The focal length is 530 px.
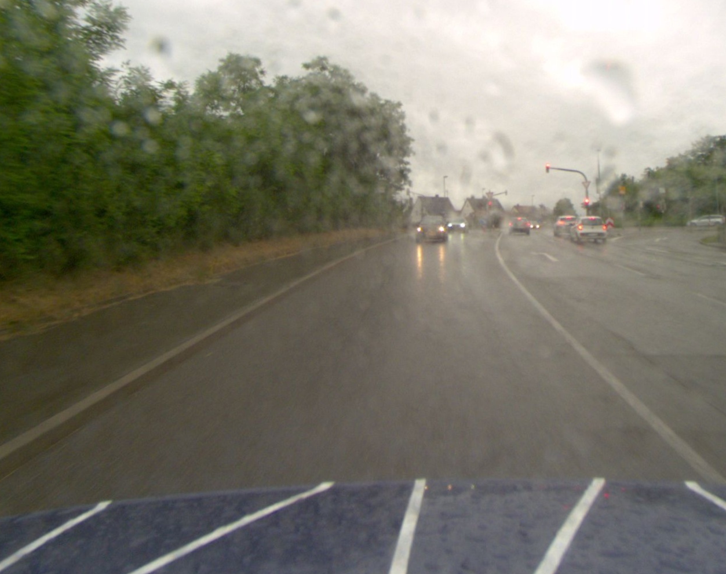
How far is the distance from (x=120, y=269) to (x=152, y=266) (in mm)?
1228

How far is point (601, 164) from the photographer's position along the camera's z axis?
4787 centimetres

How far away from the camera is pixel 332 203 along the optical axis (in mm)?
29164

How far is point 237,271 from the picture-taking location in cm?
1447

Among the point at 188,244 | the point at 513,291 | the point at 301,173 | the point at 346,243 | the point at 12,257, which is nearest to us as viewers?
the point at 12,257

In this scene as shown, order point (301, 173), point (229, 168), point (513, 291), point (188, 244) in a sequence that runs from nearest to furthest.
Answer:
point (513, 291)
point (188, 244)
point (229, 168)
point (301, 173)

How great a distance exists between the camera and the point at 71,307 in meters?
8.57

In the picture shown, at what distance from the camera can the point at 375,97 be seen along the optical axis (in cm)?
3621

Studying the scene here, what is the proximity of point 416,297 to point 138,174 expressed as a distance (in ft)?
20.3

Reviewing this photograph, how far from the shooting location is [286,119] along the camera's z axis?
23.0 meters

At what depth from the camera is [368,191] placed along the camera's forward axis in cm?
3650

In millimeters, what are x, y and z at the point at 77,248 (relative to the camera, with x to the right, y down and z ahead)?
(-4510, -680, 9053)

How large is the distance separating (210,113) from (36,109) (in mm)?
6545

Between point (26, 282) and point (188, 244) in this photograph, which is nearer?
point (26, 282)

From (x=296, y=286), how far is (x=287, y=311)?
7.00 feet

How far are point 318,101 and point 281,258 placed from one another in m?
13.7

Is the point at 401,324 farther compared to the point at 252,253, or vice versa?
the point at 252,253

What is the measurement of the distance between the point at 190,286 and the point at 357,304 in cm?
391

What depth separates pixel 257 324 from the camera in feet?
27.9

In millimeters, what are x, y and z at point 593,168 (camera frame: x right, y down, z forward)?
(21022, -10654, 44746)

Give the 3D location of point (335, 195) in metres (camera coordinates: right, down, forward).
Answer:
(-1.38, -5.19, 29.41)

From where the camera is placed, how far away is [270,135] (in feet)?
67.3

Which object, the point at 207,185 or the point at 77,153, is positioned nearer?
the point at 77,153
